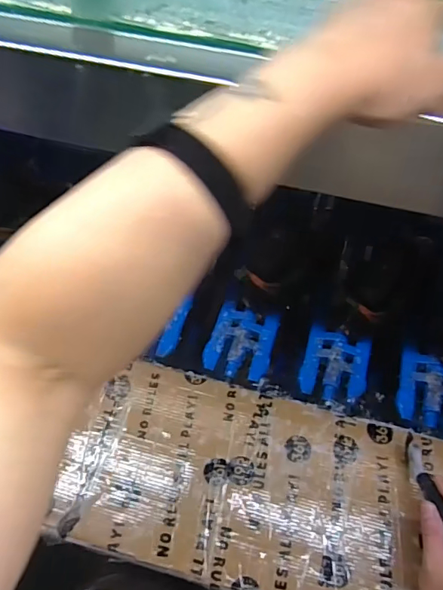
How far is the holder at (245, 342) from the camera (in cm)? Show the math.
Endpoints: (249, 309), (228, 379)
Physical span ≈ 10.9 cm
Apparent span = √((249 − 228)² + (379 − 309)²) = 73 px
Focal length ≈ 470 px
Depth = focal length × physical span ÷ apparent span = 470 × 10.9 ÷ 73 = 70.2 cm
